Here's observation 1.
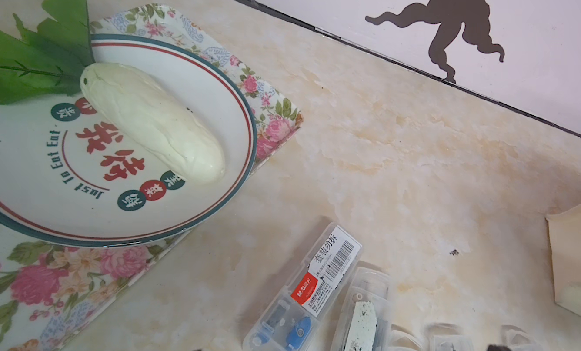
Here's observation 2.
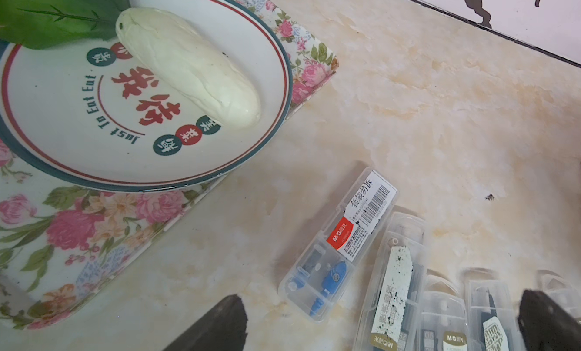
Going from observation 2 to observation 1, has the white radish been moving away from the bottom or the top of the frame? the top
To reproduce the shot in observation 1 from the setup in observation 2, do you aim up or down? up
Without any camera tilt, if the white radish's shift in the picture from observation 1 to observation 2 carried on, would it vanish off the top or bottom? top
